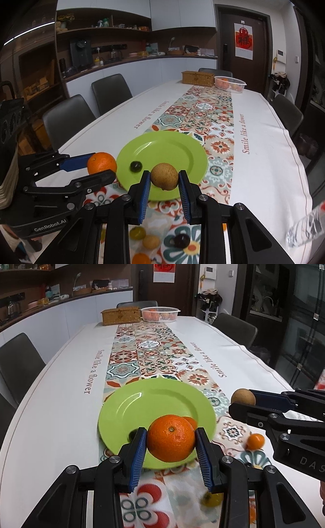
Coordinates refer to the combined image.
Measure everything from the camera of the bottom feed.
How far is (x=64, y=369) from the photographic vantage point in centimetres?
44.4

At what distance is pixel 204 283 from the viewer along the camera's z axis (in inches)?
68.40

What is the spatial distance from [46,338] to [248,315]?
2.337 meters

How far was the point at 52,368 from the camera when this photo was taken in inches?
17.70

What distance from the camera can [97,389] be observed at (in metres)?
0.358

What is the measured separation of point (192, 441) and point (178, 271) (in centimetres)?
252.3

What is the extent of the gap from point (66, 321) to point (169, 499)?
80.47 inches

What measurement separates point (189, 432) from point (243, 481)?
0.187 ft

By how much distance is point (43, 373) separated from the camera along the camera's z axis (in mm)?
428

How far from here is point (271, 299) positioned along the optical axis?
6.002 ft

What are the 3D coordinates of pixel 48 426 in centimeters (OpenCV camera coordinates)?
(-25.6, 6.9, 26.1)

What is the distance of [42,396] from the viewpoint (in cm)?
33.5

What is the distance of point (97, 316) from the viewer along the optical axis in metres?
1.568

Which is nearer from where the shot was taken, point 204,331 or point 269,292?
point 204,331

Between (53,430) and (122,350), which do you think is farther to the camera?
(122,350)

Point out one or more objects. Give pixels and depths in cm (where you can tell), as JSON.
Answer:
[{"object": "wicker box", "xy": [120, 315], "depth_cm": 83.5}, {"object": "green plate", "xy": [148, 403], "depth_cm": 31.4}, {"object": "small tangerine", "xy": [192, 421]}]

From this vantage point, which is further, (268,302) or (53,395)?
(268,302)

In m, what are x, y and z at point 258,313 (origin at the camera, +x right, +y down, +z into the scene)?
(1.388, -1.205, 1.623)
